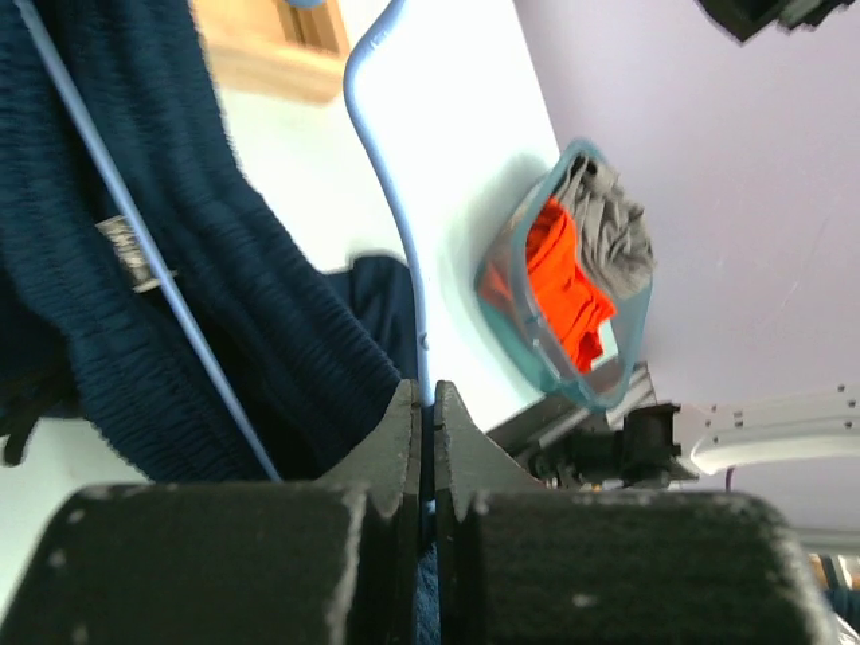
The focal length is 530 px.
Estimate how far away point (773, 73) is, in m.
0.71
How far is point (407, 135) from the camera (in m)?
0.57
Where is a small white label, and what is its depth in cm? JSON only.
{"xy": [128, 249], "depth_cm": 17.8}
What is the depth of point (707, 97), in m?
0.77
